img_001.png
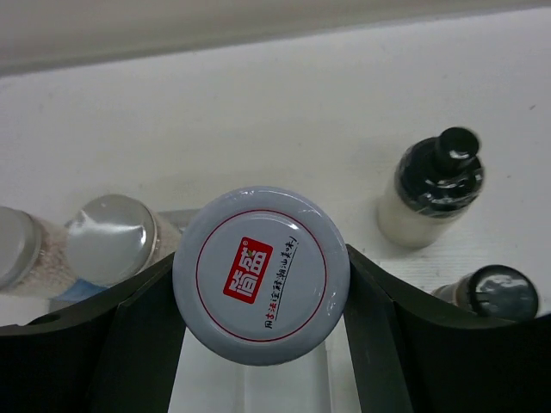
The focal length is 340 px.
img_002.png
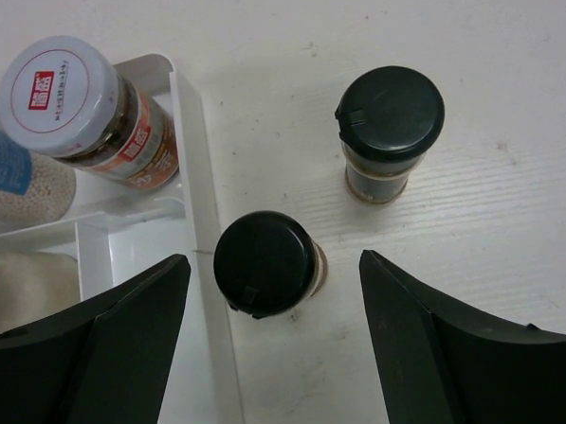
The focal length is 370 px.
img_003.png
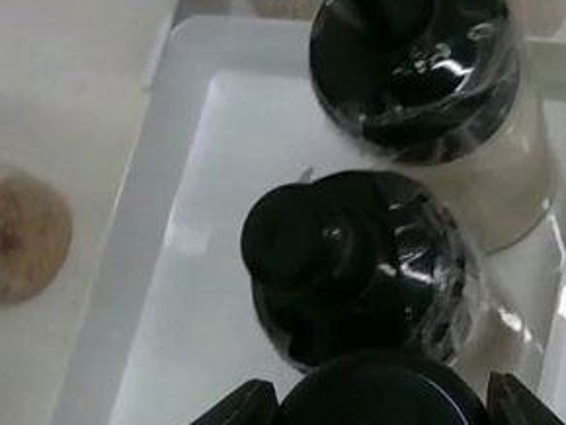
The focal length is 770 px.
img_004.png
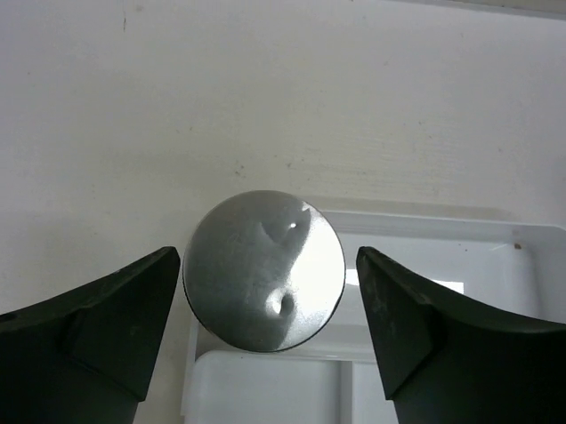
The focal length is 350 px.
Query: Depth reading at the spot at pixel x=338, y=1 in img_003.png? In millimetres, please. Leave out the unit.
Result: 183
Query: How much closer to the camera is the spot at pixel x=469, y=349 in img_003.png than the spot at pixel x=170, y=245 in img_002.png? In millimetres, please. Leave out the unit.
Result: 45
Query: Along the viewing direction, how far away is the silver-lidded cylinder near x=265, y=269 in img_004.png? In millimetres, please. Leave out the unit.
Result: 122
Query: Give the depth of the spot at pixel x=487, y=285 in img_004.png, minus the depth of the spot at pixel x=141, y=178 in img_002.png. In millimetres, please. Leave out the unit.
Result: 36
